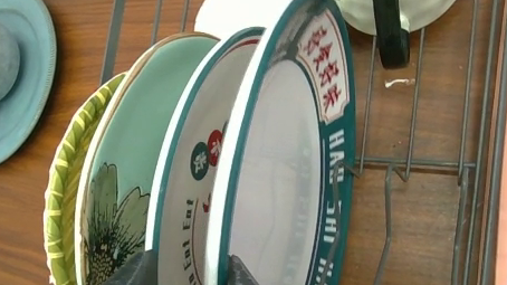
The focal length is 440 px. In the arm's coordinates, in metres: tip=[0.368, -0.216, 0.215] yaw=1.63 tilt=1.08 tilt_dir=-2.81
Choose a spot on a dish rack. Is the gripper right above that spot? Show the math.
Dish rack: pixel (467, 146)
Going straight down, the gripper lands at: (271, 268)
Offset right in the image ≈ 0.106 m
Offset up in the image ≈ 0.081 m
Image right, in the arm's axes = (cos(yaw), sin(yaw)) = (cos(1.63), sin(1.63)) = (-0.059, 0.998)
Image up, in the arm's axes = (-sin(yaw), cos(yaw)) = (-0.998, -0.059)
Move = offset right × image right + offset up × image up = 0.106 × (-0.059, 0.998) + 0.081 × (-0.998, -0.059) = (-0.087, 0.101) m
Goal = tip + move = (0.368, -0.216) + (-0.087, 0.101) = (0.281, -0.115) m
Distance to move = √((-0.087)² + 0.101²) = 0.133 m
Lined up (within 0.02 m)? 0.133 ≥ 0.02, so no
